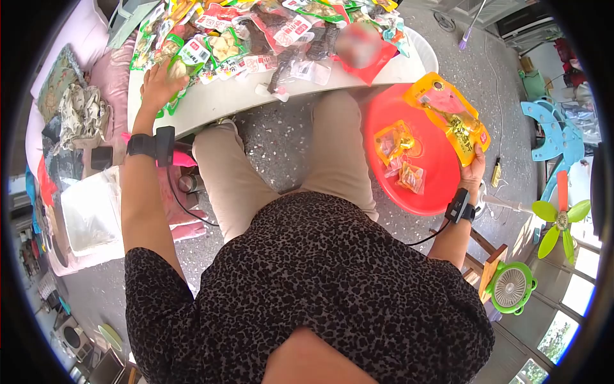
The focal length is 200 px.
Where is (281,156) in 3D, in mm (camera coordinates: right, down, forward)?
(-115, -156, 834)

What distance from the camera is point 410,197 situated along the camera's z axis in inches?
33.70

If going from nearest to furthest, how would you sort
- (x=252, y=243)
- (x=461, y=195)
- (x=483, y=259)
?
(x=252, y=243)
(x=461, y=195)
(x=483, y=259)

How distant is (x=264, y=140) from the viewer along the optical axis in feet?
2.685

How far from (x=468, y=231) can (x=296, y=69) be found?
0.493m

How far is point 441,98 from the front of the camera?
0.364m

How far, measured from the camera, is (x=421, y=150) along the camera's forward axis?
893 mm

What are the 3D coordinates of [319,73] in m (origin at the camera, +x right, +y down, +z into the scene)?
(0.022, -0.243, 0.346)

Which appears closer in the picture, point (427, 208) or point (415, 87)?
point (415, 87)

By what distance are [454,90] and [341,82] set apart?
0.313 metres

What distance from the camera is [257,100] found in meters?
0.355

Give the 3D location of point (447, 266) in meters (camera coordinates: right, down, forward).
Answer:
(0.208, 0.112, 0.223)

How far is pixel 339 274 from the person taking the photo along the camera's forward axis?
0.610ft

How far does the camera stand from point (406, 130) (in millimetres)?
853

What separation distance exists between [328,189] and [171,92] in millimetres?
391

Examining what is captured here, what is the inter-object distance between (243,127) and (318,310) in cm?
81.2

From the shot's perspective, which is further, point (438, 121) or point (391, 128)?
point (391, 128)

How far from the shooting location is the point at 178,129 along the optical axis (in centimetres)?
34.4

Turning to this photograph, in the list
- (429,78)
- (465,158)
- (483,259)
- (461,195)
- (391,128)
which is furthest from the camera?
(483,259)

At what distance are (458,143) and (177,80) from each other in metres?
0.606

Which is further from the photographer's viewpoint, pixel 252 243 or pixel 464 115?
pixel 464 115

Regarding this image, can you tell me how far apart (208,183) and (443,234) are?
52.2 centimetres

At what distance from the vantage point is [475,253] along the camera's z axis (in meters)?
1.046
